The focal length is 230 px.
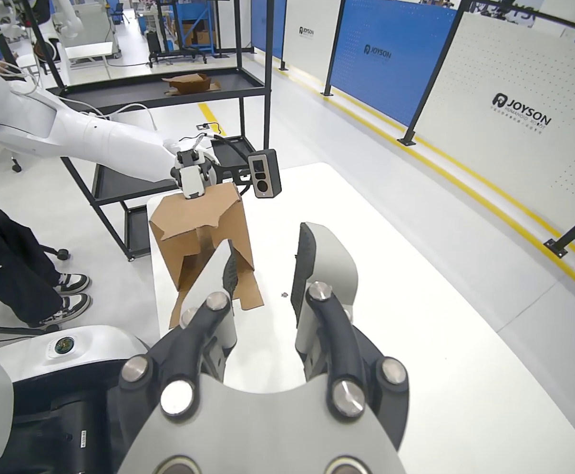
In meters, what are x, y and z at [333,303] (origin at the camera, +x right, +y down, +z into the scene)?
(0.016, 0.024, 0.084)

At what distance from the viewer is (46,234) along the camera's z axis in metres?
1.128

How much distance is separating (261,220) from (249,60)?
418.1 cm

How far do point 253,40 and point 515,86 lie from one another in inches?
151.88

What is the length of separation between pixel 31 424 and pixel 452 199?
2315mm

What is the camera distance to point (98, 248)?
3.637 ft

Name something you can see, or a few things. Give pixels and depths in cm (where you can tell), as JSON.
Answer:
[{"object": "carton", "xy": [198, 227]}, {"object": "black metal shelf rack", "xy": [165, 88], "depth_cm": 83.3}]

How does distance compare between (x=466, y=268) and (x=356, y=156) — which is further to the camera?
(x=356, y=156)

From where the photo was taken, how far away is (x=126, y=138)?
38.0 centimetres

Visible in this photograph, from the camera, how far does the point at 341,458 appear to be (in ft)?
0.159

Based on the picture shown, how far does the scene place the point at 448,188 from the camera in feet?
5.894

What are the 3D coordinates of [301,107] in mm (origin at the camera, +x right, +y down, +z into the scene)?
(152, -1459, 2565)

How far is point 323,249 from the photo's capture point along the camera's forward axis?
0.103 m

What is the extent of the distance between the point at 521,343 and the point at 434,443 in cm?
114.1

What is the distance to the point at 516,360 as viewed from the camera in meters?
0.423

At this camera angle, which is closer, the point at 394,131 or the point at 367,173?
the point at 367,173

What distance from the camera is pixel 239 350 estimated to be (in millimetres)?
395
